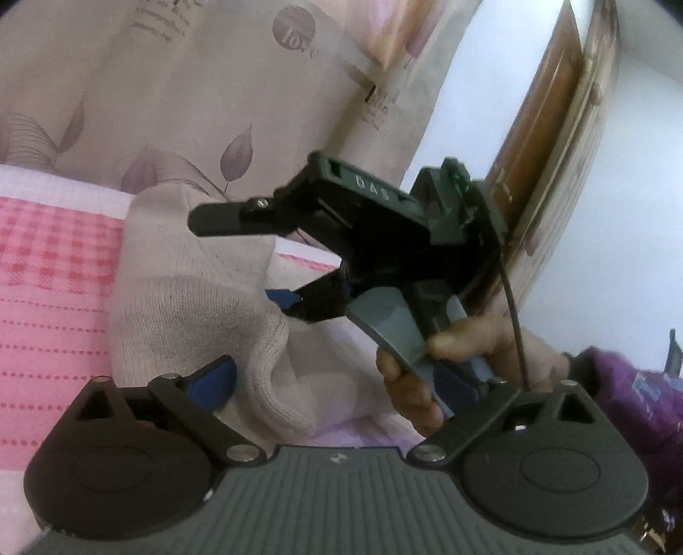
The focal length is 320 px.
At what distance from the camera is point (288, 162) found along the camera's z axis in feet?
1.666

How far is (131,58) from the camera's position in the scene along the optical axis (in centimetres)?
24.8

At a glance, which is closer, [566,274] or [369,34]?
[369,34]

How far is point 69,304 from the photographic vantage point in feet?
0.500

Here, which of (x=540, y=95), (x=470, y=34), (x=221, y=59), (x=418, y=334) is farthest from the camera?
(x=540, y=95)

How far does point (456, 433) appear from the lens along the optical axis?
6.7 centimetres

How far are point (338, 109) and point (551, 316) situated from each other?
1.487m

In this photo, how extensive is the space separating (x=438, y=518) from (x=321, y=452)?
2.9 centimetres

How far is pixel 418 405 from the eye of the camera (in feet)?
0.592

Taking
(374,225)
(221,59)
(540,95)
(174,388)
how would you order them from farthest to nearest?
(540,95)
(221,59)
(374,225)
(174,388)

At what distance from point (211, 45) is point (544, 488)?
0.504m

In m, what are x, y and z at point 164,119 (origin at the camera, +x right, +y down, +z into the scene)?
(-0.236, -0.228, 0.342)

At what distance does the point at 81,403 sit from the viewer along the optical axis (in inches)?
2.61

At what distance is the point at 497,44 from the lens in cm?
63.6

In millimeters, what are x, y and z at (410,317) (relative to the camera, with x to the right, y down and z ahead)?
(42, 18, 186)

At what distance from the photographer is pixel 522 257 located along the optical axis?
1.254 meters

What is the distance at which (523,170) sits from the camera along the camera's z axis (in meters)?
1.084

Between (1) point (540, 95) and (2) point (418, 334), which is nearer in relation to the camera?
(2) point (418, 334)

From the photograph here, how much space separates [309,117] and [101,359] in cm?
47.5

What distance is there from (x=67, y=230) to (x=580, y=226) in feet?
6.135

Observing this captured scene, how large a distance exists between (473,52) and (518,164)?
1.879 ft

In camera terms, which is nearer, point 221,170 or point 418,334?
point 418,334

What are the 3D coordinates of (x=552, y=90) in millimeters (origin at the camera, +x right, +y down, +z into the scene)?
(916, -844, 939)
